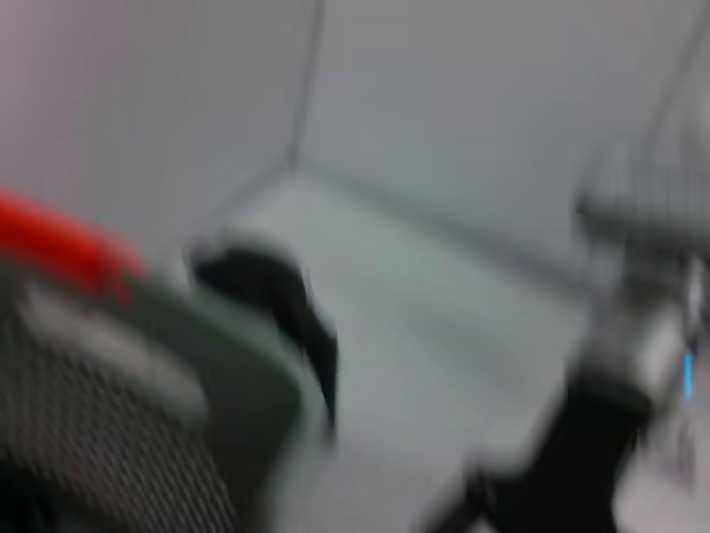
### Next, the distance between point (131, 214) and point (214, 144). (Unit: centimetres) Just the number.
13.7

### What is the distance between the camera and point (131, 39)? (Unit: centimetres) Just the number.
51.7

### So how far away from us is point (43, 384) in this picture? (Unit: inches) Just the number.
14.9

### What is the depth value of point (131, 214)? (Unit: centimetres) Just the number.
60.6

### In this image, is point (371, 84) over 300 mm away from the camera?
Yes

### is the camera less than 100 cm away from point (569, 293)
Yes

